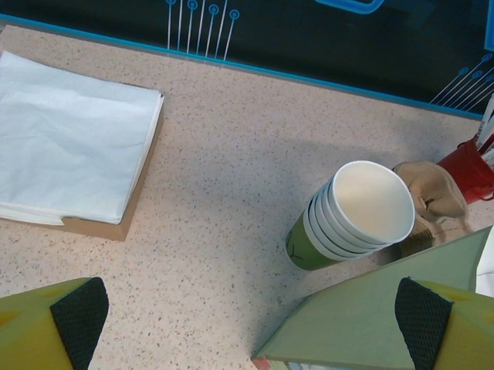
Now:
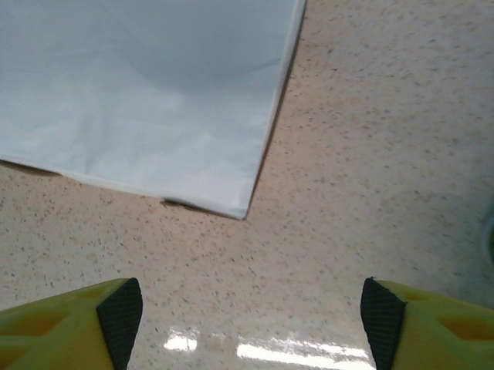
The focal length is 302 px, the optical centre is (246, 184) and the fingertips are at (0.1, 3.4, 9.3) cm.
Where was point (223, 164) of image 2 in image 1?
[106, 192]
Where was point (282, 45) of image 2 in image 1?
[145, 137]
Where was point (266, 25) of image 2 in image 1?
[136, 127]
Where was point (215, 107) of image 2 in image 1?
[104, 163]
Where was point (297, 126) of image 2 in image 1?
[161, 188]
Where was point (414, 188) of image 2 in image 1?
[238, 222]
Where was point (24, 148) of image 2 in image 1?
out of view
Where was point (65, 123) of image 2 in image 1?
[2, 173]
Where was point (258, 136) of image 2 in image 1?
[129, 177]
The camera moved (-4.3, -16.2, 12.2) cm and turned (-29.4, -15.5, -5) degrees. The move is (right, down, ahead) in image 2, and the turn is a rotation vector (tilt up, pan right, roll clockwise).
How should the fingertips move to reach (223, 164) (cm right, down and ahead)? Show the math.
Match in image 1: (106, 192)
Lens distortion: small
Corrected for the turn = (106, 192) rotated by (29.4, 15.5, 5) degrees = (193, 20)
Shift in y = 20 - 164 = -144 px
Pixels from centre = 20 - 184 = -164 px
Depth = (focal length × move down - pixels from centre × move ahead) / shift = (302 × (-16.2) - (-164) × 12.2) / (-144) = (-4892.4 - (-2000.8)) / (-144) = -2891.6 / (-144) = 20.1 cm
Right of the camera = (x - centre x) × depth / focal length = (223 - 246) × 20.1 / 302 = -1.5 cm
Down from the camera = (y - centre y) × depth / focal length = (164 - 184) × 20.1 / 302 = -1.3 cm
From the fingertips = (right, down, depth) - fingertips = (-1.5, -1.3, 20.1) - (0.1, 3.4, 9.3) = (-1.6, -4.7, 10.8) cm
Between the fingers? no
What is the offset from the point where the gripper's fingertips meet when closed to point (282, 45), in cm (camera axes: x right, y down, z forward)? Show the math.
Match in image 1: (145, 137)
Lens distortion: small
Corrected for the turn = (145, 137) rotated by (29.4, 15.5, 5) degrees = (231, -53)
Shift in y = -53 - 45 = -98 px
Pixels from centre = -53 - 184 = -237 px
Depth = (focal length × move down - pixels from centre × move ahead) / shift = (302 × (-16.2) - (-237) × 12.2) / (-98) = (-4892.4 - (-2891.4)) / (-98) = -2001 / (-98) = 20.4 cm
Right of the camera = (x - centre x) × depth / focal length = (282 - 246) × 20.4 / 302 = 2.4 cm
Down from the camera = (y - centre y) × depth / focal length = (45 - 184) × 20.4 / 302 = -9.4 cm
From the fingertips = (right, down, depth) - fingertips = (2.4, -9.4, 20.4) - (0.1, 3.4, 9.3) = (2.3, -12.8, 11.1) cm
Between the fingers? no
